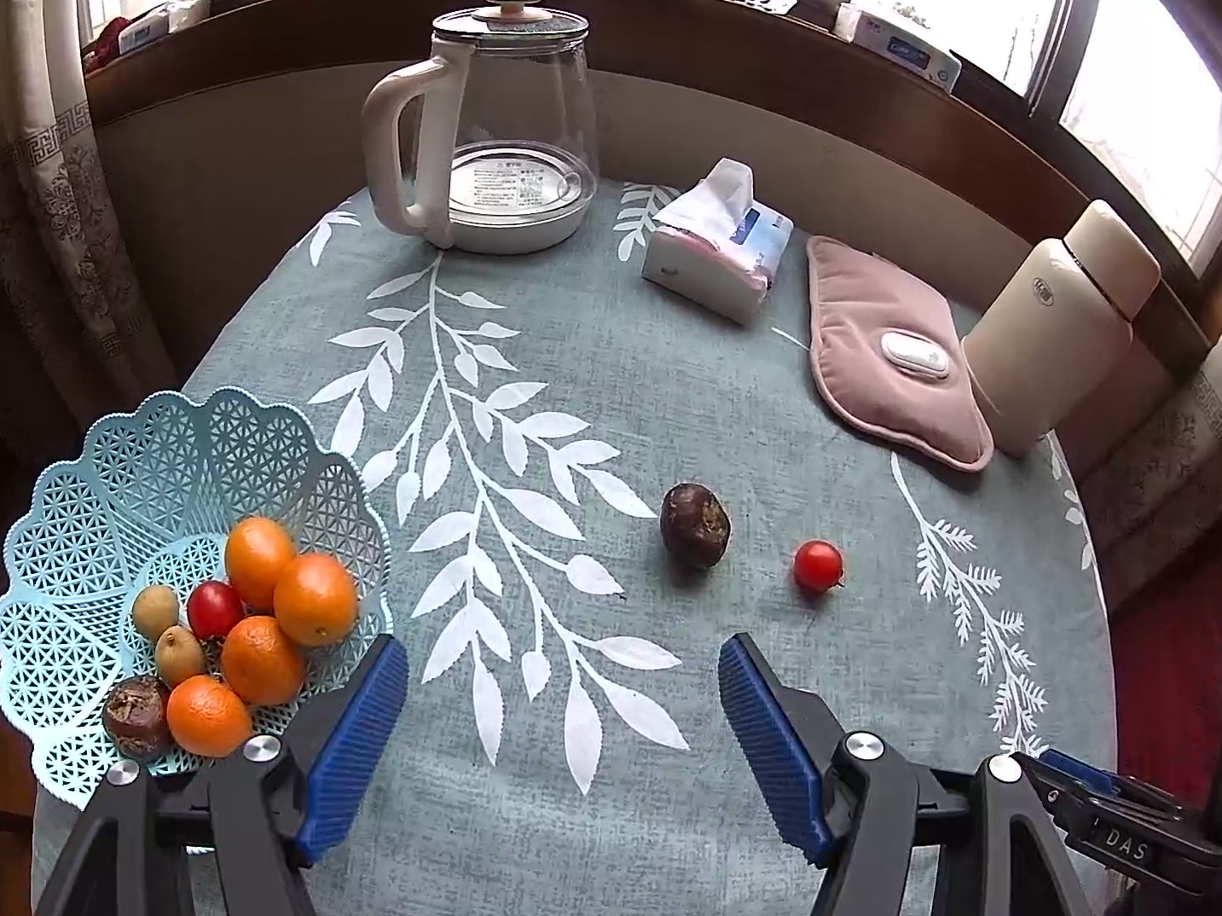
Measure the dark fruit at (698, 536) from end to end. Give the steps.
Actual size ≈ 4.6 cm
Opposite edges: (678, 483), (711, 569)
Size in the image = sqrt((711 - 678)^2 + (569 - 483)^2) = 92 px
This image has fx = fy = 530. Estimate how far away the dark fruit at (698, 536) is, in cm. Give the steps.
Depth = focal length * actual size / size in the image = 530 * 4.6 / 92 = 26.5 cm
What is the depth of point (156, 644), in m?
0.185
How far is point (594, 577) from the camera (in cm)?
25.8
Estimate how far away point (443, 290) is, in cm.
34.4
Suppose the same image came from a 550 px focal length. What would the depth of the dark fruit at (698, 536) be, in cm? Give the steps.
Depth = focal length * actual size / size in the image = 550 * 4.6 / 92 = 27.5 cm
